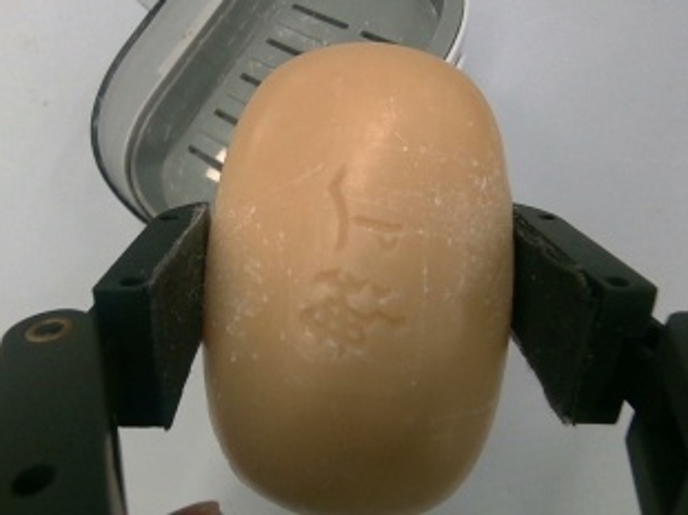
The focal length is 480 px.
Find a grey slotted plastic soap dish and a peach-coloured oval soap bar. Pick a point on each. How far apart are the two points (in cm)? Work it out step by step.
Grey slotted plastic soap dish: at (223, 32), depth ≈ 16.9 cm
Peach-coloured oval soap bar: at (358, 283), depth ≈ 7.4 cm
Gap in the image plane ≈ 9.1 cm
Depth gap = 16.9 - 7.4 = 9.5 cm
Total distance = √(gap in the image plane² + depth gap²) = √(9.1² + 9.5²) = 13.2 cm
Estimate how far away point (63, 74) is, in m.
0.212
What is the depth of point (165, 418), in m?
0.076
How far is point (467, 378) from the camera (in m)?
0.079
